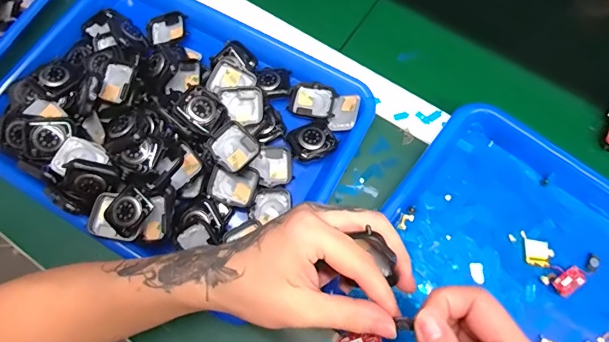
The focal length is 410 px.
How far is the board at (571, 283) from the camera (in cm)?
35.7
